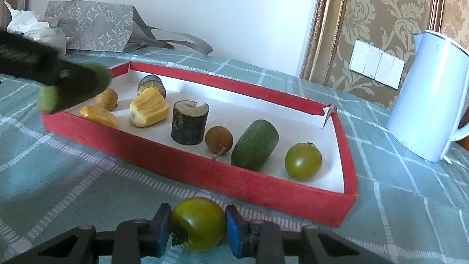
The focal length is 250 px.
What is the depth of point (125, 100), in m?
0.317
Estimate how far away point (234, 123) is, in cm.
29.6
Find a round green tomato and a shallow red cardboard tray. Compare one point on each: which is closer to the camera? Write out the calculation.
Round green tomato: at (197, 227), depth: about 12.4 cm
Shallow red cardboard tray: at (192, 169), depth: about 18.8 cm
Depths: 12.4 < 18.8
Answer: round green tomato
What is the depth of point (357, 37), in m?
0.518
